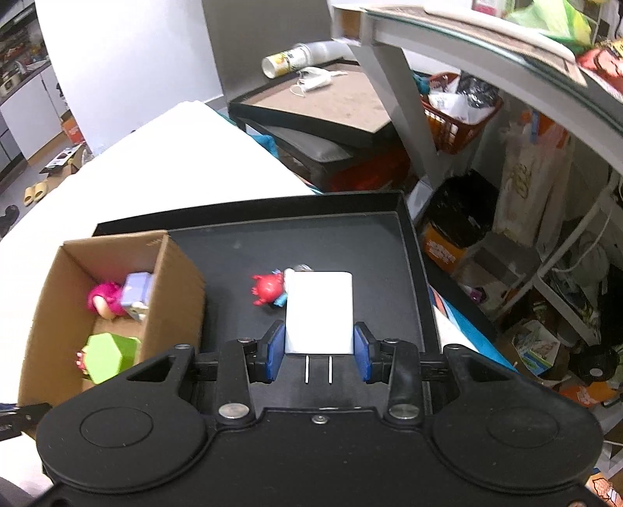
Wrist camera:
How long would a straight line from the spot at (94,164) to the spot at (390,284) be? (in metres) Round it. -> They're about 0.66 metres apart.
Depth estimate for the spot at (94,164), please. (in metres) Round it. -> Close to 0.48 metres.
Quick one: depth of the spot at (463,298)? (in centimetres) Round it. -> About 54 centimetres.
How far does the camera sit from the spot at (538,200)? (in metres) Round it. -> Maybe 0.41 metres.
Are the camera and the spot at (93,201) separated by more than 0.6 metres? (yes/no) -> no
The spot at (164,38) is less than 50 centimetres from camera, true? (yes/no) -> no
